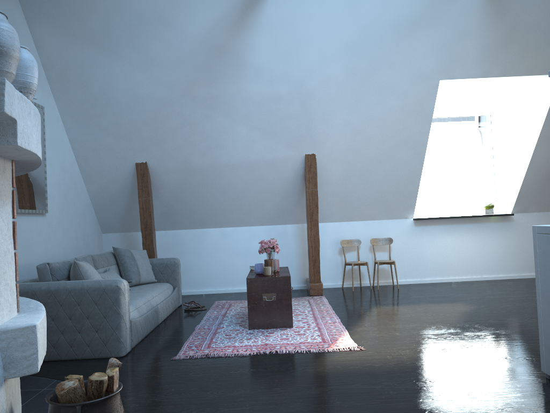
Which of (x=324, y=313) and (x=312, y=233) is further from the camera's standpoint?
(x=312, y=233)

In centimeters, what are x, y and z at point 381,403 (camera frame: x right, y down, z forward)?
(58, 108, 261)

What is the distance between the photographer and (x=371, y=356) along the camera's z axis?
11.4 ft

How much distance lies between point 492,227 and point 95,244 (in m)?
5.74

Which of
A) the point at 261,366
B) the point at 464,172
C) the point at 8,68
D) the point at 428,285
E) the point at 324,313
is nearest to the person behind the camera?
the point at 8,68

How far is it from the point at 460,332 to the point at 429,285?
2693 mm

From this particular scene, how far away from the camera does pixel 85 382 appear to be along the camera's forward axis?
7.52 ft

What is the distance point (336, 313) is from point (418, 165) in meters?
2.48

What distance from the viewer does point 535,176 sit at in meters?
6.58

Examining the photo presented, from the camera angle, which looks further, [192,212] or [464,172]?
[464,172]

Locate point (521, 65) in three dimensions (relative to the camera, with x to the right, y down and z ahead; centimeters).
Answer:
(288, -164, 556)

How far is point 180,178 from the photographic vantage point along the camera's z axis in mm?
6416

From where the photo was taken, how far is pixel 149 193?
6.28 metres

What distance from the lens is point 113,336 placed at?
3.77m

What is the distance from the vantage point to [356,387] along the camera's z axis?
288 cm

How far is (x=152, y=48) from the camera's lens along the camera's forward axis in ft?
17.4

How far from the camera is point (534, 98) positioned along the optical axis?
623 centimetres

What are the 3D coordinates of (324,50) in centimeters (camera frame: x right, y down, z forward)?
(55, -175, 537)

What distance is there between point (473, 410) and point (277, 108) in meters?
4.14

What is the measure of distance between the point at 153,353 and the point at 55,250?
91.8 inches

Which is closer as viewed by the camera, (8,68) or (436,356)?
(8,68)

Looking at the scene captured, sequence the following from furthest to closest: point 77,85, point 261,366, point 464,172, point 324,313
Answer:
point 464,172
point 77,85
point 324,313
point 261,366

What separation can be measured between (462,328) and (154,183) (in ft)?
13.8
